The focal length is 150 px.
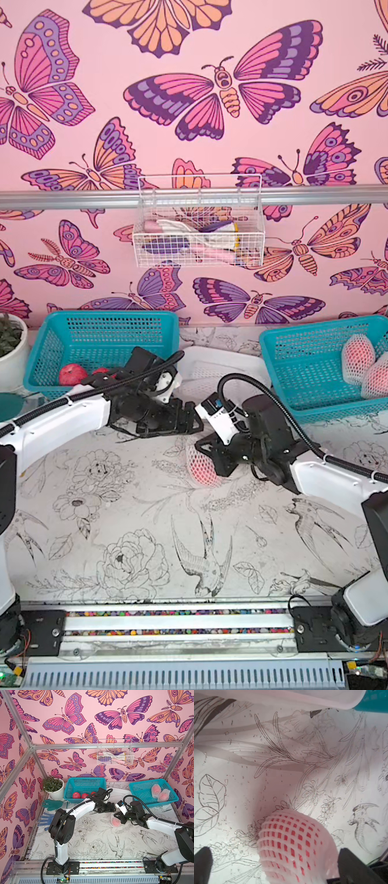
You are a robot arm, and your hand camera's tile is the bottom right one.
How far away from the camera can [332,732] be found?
0.254 m

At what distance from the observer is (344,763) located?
11.29 inches

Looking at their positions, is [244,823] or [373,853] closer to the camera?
[244,823]

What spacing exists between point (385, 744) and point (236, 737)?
1.156ft

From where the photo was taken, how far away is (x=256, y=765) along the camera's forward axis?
0.593 feet

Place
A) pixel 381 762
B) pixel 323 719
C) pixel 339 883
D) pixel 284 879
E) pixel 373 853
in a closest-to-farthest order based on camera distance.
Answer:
pixel 339 883 → pixel 284 879 → pixel 323 719 → pixel 381 762 → pixel 373 853

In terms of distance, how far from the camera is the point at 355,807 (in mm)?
334

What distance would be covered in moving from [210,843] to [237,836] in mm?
31

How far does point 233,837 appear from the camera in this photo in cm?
18.0

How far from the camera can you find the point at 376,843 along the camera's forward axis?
419 mm

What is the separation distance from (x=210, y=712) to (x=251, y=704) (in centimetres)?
4.8

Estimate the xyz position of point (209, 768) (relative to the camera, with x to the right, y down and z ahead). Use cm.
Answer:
(-8.8, -1.9, 14.9)

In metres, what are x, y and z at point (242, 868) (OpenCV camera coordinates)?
(-0.064, 0.098, 0.196)

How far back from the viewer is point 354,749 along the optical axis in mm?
297

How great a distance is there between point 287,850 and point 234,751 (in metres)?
0.114

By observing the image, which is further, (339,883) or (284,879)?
(284,879)

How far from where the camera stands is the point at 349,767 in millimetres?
298

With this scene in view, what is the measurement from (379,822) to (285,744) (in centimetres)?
34.3

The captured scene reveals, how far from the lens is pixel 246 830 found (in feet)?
0.619

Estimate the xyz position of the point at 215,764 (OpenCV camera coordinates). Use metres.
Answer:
(-0.083, -0.023, 0.152)

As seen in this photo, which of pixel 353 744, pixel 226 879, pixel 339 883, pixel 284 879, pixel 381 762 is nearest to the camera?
pixel 339 883

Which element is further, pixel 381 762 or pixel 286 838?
pixel 381 762

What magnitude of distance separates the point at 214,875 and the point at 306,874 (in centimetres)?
11.5
